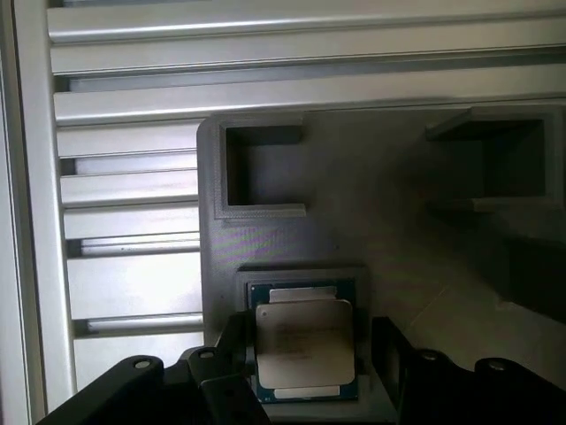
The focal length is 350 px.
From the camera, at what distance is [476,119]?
0.412 feet

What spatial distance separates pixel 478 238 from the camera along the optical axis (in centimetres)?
16.2

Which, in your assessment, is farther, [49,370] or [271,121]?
[49,370]

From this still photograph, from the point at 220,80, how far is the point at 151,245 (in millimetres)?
87

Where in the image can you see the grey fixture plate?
[398,258]

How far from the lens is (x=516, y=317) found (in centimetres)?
16.4

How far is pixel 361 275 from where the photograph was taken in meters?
0.15

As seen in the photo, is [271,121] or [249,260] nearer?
[271,121]

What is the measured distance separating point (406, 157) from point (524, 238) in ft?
0.22

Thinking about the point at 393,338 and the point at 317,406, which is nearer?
the point at 393,338

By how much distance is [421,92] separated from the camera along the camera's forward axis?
0.17m

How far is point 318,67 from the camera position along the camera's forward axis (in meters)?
0.17

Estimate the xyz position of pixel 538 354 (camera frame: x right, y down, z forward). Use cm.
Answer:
(12.2, 6.6, 16.5)

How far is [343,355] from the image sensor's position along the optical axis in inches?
5.78

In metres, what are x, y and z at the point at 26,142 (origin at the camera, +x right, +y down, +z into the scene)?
(-0.126, -0.036, 0.170)

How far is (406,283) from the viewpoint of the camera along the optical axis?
0.16m

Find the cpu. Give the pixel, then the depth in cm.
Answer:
[306, 342], 14.7 cm

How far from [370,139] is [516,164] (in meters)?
0.06

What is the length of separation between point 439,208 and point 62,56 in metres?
0.19
